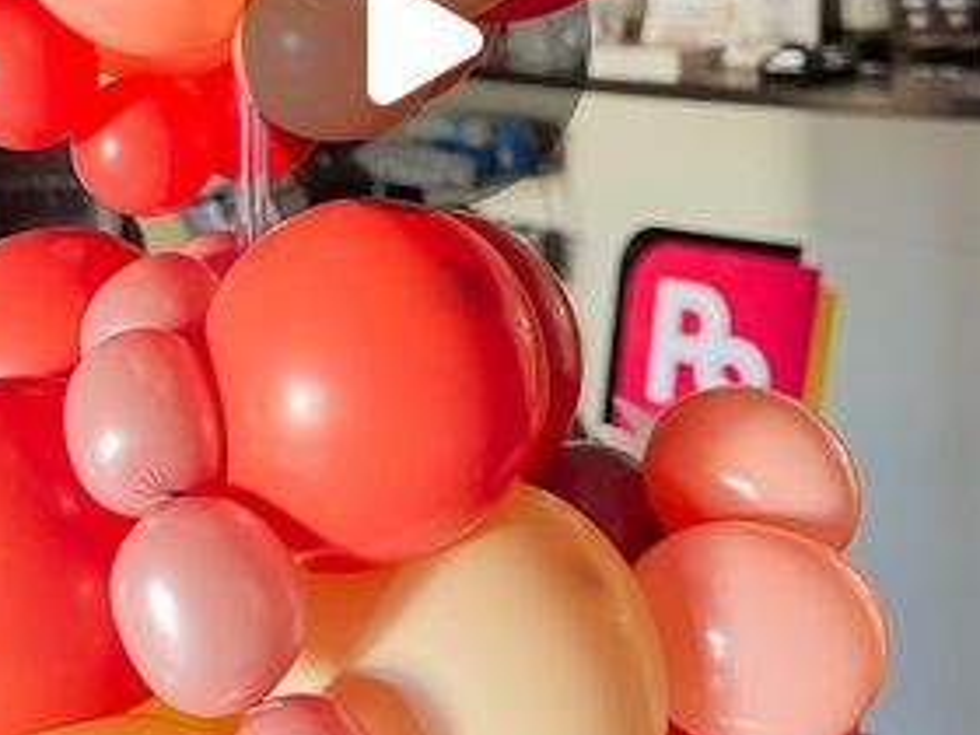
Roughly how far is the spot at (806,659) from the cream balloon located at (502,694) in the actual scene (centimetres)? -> Approx. 19.9 cm.
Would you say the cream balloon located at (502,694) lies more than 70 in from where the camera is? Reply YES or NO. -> NO.
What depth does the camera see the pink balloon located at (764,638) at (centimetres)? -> Approx. 131.2 cm.
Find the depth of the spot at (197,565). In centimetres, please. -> Approx. 115.0 cm.
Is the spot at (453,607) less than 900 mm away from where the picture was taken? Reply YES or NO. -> NO.
